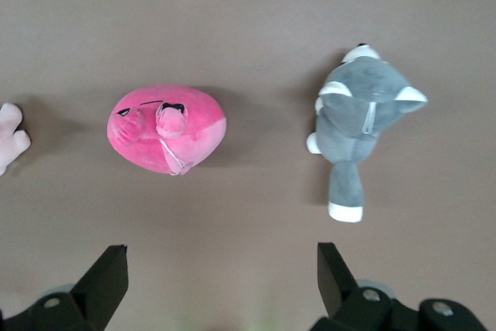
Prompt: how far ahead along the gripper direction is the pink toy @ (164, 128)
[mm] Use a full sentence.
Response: The remaining forward travel before the fingers are even with the pink toy @ (164, 128) is 256 mm.

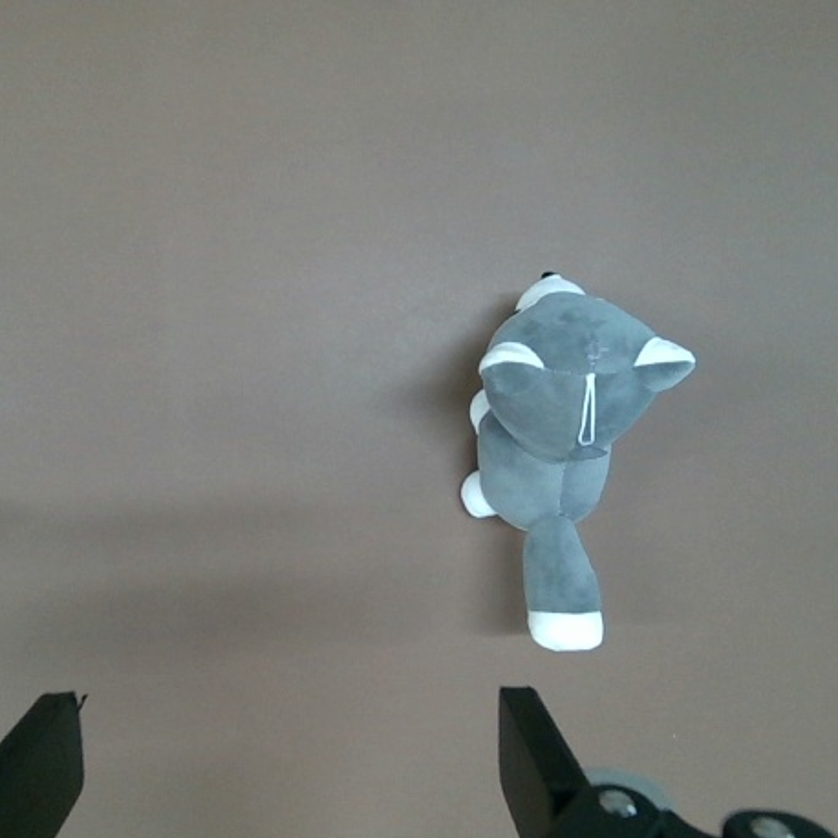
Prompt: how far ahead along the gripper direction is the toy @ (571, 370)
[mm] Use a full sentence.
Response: The remaining forward travel before the fingers are even with the toy @ (571, 370) is 301 mm.

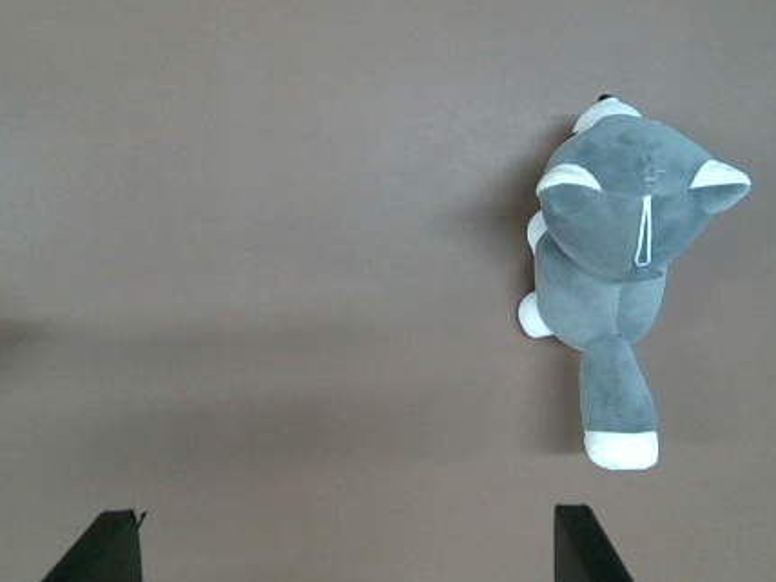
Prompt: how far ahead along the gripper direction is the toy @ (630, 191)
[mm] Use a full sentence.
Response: The remaining forward travel before the fingers are even with the toy @ (630, 191) is 301 mm.

